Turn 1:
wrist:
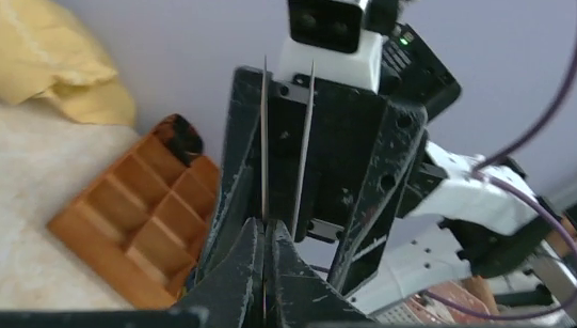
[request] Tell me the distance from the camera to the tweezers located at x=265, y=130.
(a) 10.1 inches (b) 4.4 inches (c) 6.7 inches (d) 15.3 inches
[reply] (a)
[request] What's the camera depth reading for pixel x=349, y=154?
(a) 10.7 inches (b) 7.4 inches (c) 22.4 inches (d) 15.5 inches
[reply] (a)
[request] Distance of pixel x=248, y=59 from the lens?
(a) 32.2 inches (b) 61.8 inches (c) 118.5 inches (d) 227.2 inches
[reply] (a)
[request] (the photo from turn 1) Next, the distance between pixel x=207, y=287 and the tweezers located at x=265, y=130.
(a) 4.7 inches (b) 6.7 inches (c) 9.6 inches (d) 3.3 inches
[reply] (b)
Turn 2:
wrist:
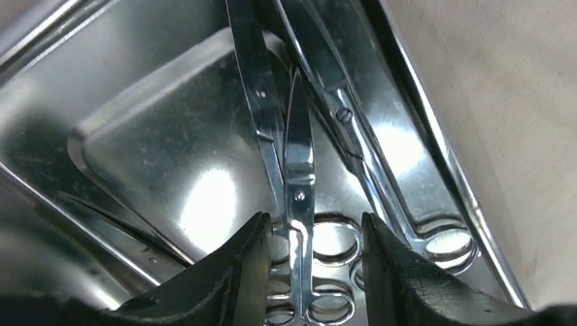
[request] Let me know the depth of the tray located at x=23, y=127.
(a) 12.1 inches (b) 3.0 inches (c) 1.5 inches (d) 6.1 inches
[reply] (d)
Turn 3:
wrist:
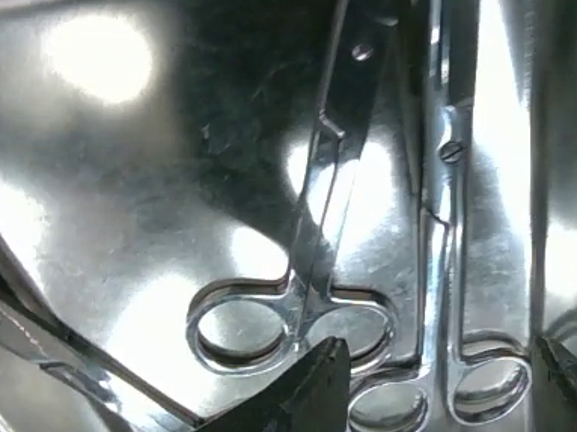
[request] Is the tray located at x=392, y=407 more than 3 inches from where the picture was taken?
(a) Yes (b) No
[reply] (a)
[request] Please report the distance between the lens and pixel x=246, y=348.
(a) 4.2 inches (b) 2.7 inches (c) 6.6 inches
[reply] (c)
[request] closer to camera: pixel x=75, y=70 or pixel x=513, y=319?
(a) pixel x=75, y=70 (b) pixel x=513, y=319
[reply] (a)
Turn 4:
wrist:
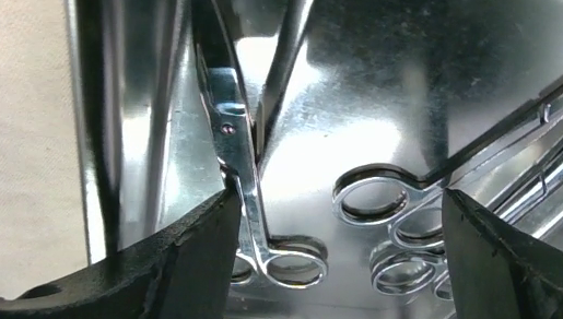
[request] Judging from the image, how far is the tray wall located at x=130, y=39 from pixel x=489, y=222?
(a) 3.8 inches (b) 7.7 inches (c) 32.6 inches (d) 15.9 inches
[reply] (a)
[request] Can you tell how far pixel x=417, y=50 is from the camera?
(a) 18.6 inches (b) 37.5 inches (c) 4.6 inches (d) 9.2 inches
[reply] (c)
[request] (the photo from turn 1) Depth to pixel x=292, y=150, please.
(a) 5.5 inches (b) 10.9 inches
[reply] (b)
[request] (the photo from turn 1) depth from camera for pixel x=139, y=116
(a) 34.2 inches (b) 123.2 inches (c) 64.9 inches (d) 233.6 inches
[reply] (a)
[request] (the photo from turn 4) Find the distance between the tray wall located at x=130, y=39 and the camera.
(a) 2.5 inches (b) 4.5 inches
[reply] (b)
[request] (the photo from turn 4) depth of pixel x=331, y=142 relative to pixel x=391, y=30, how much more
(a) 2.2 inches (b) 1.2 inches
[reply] (b)
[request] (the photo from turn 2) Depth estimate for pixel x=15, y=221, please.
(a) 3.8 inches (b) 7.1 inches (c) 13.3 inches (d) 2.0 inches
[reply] (b)
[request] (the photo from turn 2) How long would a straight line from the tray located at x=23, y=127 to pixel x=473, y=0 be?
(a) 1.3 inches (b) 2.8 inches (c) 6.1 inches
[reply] (c)
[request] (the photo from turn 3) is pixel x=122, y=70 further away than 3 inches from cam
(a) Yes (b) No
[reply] (a)
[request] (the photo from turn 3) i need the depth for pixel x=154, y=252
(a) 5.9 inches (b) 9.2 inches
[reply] (a)
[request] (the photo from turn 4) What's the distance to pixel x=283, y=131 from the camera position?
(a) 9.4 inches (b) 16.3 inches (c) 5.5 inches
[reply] (c)
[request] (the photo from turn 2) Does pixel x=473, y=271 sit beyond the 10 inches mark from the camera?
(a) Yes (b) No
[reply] (b)
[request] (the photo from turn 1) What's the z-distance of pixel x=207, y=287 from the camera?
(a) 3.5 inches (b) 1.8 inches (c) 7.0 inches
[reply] (a)
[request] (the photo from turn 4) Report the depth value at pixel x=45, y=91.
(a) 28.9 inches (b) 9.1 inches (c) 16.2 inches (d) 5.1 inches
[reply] (d)
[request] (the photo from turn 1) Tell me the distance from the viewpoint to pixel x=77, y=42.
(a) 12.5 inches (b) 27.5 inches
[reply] (b)
